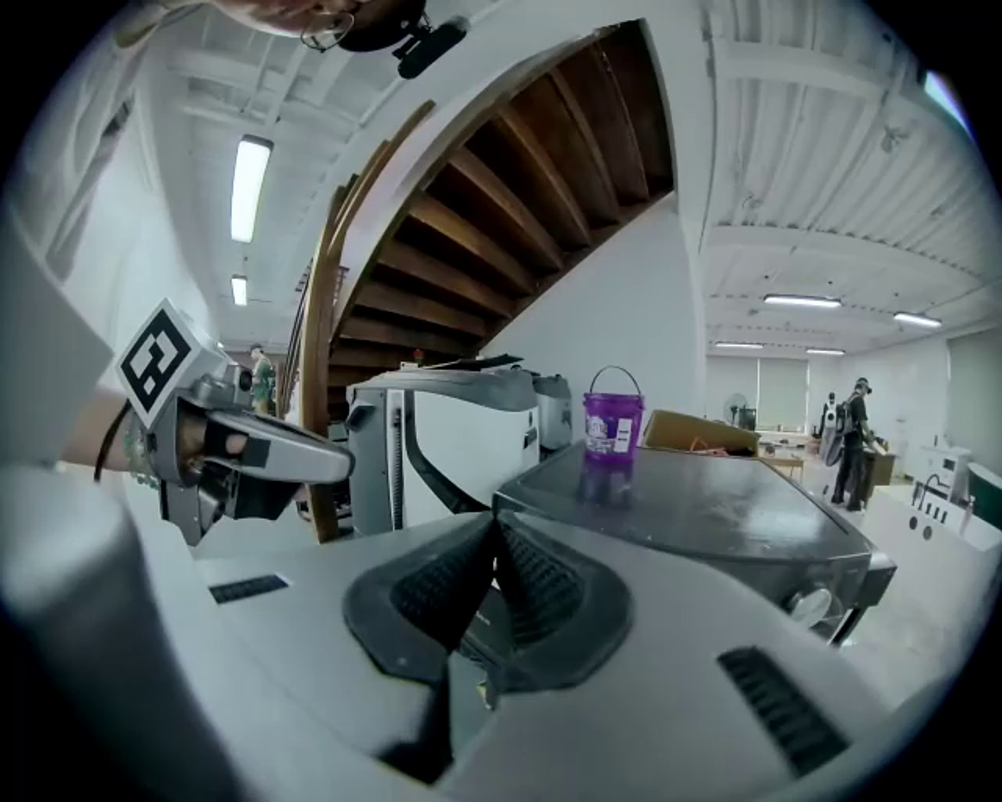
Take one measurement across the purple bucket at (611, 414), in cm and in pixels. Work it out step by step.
True size ≈ 13.9 cm
Opposite edges: (586, 414), (641, 414)
Size in pixels = 641 - 586 = 55 px
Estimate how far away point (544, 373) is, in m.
1.824
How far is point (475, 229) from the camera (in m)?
1.172
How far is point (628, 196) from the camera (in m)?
1.250
